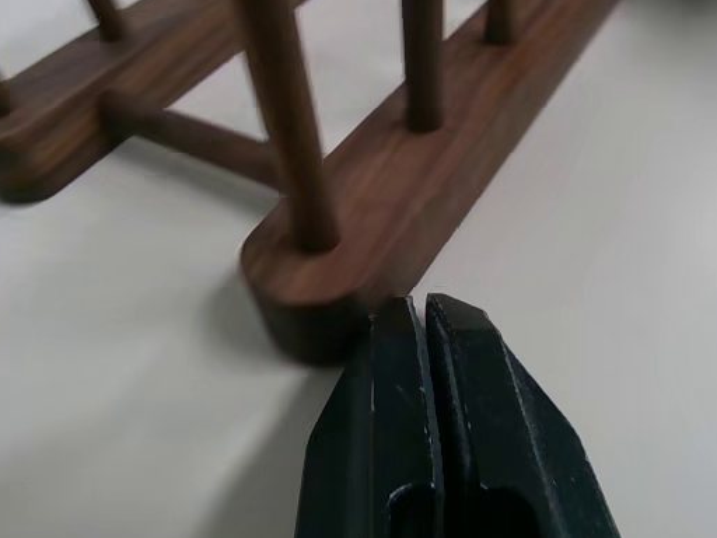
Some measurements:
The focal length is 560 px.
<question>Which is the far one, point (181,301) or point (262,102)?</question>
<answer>point (181,301)</answer>
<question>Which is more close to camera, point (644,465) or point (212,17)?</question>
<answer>point (644,465)</answer>
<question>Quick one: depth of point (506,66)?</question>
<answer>approximately 12.8 cm</answer>
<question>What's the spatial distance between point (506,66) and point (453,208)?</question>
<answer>approximately 4.0 cm</answer>
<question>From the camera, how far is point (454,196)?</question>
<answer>approximately 11.3 cm</answer>
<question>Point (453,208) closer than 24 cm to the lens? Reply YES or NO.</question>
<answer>YES</answer>
